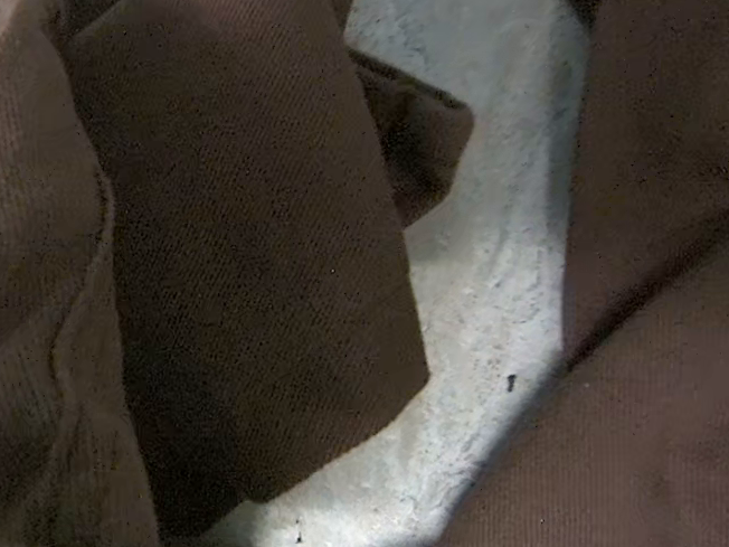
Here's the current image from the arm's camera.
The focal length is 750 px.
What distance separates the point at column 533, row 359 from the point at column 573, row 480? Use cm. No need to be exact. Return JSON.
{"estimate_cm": 3}
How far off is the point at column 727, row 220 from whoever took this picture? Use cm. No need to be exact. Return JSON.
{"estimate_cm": 23}
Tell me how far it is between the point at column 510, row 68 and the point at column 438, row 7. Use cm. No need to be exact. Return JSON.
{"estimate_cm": 3}
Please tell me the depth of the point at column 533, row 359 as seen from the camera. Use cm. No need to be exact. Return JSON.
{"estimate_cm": 24}
